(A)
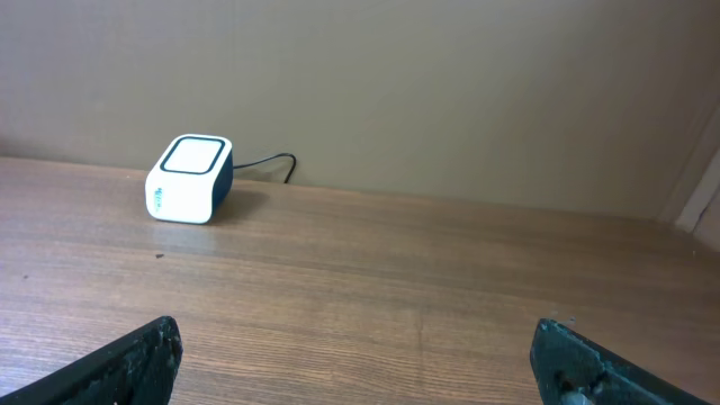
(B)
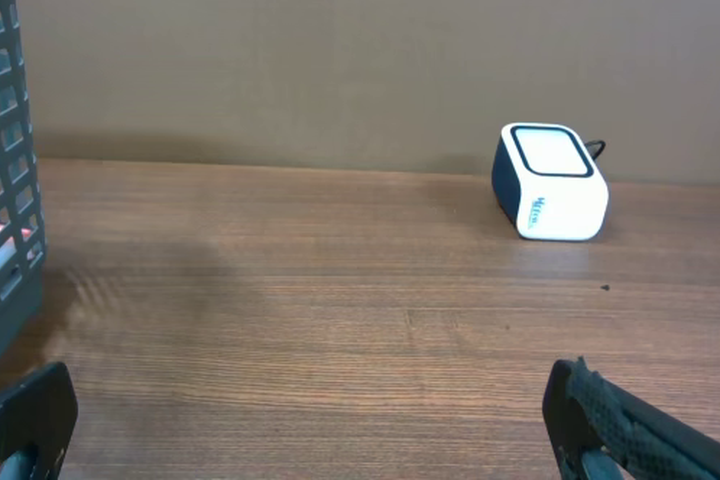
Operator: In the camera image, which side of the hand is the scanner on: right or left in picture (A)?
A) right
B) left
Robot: B
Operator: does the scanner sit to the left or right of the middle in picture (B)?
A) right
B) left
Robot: A
